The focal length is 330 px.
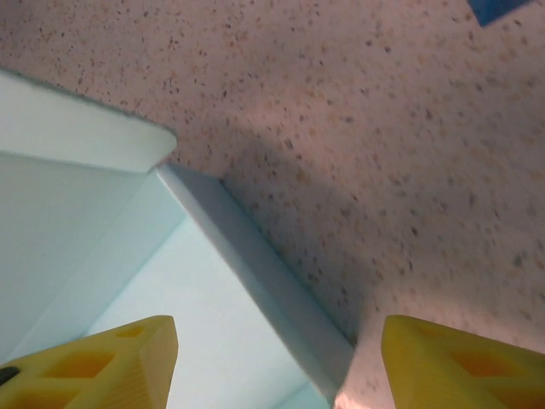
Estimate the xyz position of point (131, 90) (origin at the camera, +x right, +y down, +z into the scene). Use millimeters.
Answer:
(-83, -68, 193)

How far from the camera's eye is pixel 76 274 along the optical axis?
0.148 m

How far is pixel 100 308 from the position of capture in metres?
0.190

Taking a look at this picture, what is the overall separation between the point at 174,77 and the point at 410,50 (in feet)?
0.392

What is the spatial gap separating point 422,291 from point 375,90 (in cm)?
8.2

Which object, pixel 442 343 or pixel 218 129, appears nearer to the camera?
pixel 442 343

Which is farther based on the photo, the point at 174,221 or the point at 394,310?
the point at 174,221

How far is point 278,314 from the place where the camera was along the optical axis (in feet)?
0.365

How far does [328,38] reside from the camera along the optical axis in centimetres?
14.5

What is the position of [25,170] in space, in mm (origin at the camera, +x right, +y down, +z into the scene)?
(-68, -10, 91)

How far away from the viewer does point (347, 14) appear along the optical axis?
14.1cm

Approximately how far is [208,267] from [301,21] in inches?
4.87

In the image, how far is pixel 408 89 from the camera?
131 millimetres

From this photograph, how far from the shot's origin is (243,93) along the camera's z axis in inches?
6.37

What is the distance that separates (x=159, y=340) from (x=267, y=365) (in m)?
0.084

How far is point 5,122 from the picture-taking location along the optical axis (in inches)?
2.86

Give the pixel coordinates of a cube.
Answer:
(503, 8)

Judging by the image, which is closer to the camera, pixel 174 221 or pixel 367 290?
pixel 367 290
